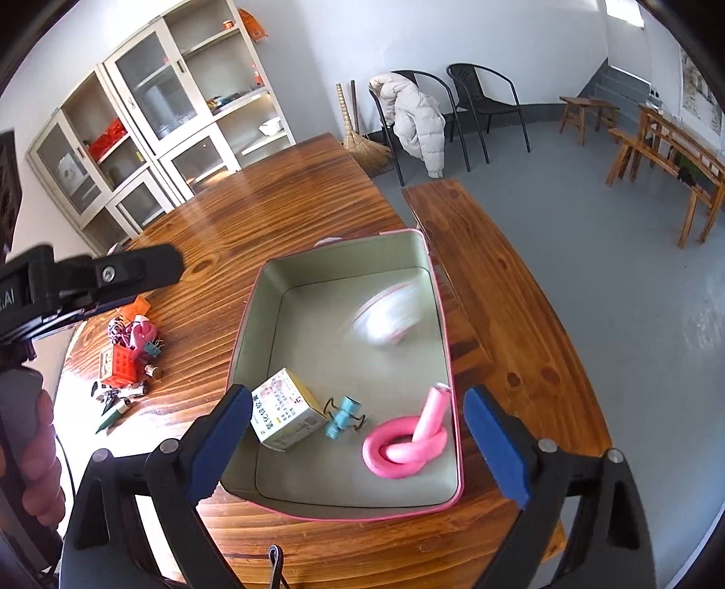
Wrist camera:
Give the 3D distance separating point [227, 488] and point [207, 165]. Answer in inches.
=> 73.4
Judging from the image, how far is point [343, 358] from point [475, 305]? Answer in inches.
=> 17.4
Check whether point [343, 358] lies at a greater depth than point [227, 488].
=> yes
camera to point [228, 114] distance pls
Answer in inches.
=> 49.2
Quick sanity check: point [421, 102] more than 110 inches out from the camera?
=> no
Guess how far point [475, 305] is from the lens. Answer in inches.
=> 23.6
